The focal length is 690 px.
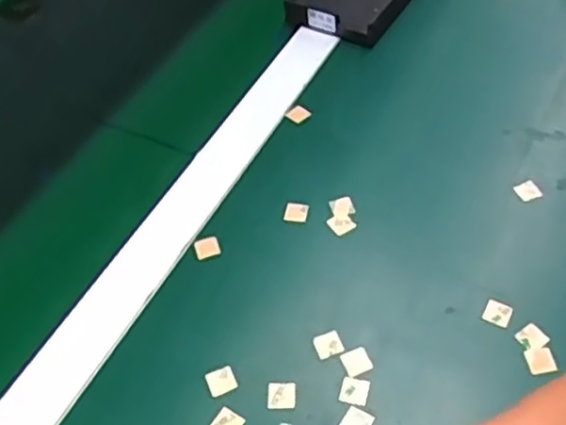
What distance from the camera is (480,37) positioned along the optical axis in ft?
1.967

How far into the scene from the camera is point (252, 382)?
1.354 feet

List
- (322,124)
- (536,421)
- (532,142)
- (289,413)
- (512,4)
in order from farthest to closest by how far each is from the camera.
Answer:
(512,4), (322,124), (532,142), (289,413), (536,421)

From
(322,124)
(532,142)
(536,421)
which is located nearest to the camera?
(536,421)

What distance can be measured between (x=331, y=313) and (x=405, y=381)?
2.51 inches

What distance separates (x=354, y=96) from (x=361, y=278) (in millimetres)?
182

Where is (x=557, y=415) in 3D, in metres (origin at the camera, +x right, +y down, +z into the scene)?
(0.118, 0.087, 0.290)

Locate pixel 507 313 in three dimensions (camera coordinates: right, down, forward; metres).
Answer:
(0.139, 0.062, 0.421)

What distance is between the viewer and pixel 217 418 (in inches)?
15.72

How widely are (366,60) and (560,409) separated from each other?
0.372 metres

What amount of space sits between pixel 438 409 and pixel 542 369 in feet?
0.230

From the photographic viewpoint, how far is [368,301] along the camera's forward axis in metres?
0.438

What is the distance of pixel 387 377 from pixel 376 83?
26.9 cm

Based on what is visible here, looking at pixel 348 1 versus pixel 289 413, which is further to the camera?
pixel 348 1

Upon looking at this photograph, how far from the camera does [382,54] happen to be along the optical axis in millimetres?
593

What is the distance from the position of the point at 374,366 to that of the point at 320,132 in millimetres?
215

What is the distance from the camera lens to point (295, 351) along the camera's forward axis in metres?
0.422

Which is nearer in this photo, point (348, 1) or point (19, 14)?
point (348, 1)

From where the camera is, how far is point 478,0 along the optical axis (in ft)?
2.080

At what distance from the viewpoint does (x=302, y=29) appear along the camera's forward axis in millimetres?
632

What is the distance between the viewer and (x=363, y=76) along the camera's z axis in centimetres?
58.0

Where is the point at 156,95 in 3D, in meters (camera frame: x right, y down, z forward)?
(-0.192, -0.179, 1.073)

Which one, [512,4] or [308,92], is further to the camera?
[512,4]
